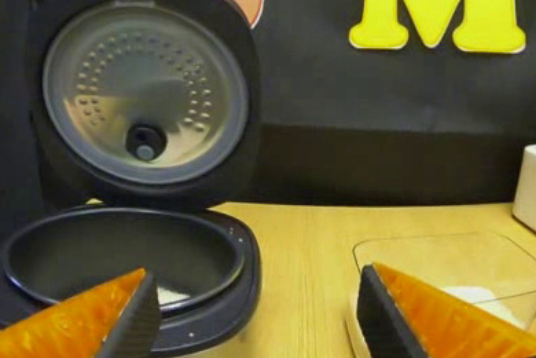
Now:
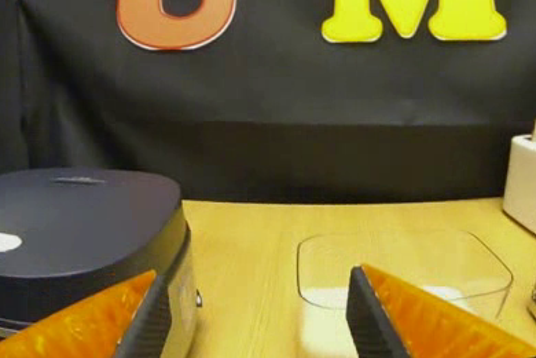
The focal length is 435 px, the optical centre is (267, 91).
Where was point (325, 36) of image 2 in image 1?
[351, 41]
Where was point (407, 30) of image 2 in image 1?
[431, 40]
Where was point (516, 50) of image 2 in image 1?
[532, 63]
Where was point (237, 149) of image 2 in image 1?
[256, 150]
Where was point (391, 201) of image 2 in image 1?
[404, 204]
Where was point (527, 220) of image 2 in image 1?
out of view
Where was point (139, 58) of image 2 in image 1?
hidden
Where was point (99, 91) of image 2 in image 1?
hidden
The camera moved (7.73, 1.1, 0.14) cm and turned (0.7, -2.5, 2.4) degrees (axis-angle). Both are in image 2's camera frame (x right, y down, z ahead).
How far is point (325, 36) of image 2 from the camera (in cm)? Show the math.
In image 1: (351, 41)
Lens distortion: too large to triangulate
Estimated depth ≈ 76.4 cm
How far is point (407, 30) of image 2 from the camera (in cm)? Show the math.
In image 1: (431, 40)
Lens distortion: too large to triangulate
Estimated depth ≈ 71.9 cm
